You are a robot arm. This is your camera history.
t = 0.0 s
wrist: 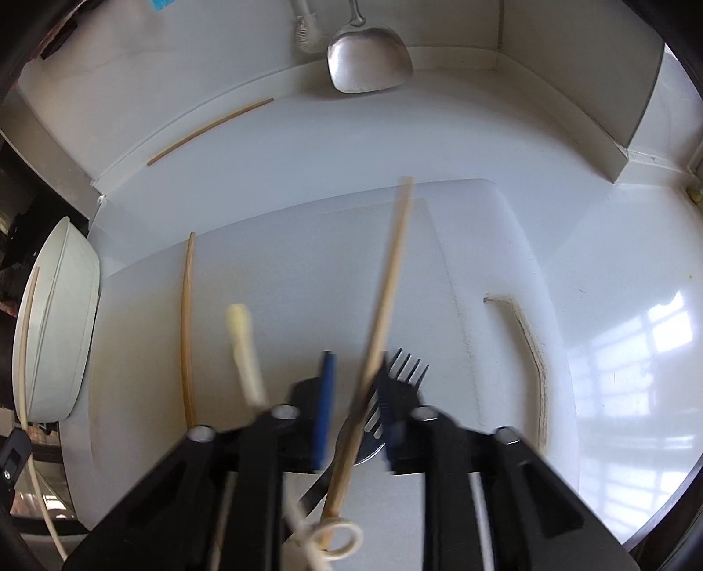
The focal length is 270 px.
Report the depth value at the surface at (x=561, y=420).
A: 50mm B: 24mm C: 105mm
C
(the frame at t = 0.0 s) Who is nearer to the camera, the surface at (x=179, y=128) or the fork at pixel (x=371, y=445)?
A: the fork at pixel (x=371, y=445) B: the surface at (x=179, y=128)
A
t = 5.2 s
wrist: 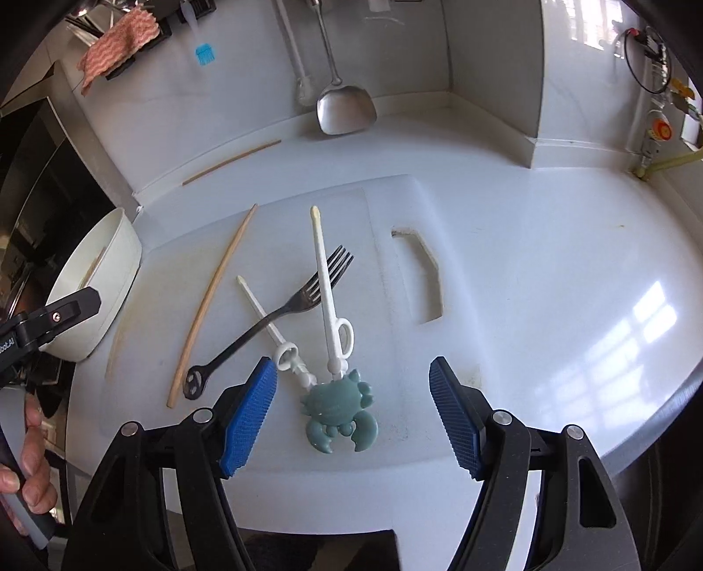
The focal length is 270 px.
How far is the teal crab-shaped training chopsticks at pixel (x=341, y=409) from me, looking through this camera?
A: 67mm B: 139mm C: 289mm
B
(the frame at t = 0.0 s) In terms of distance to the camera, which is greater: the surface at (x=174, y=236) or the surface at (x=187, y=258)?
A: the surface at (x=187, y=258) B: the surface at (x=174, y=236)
B
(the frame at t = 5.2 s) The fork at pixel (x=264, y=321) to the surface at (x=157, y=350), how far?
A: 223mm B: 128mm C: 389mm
B
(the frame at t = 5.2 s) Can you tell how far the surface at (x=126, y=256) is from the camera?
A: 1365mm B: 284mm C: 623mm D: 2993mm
B
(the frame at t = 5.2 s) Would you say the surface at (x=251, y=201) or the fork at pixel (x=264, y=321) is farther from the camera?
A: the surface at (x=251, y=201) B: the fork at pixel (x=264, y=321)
A
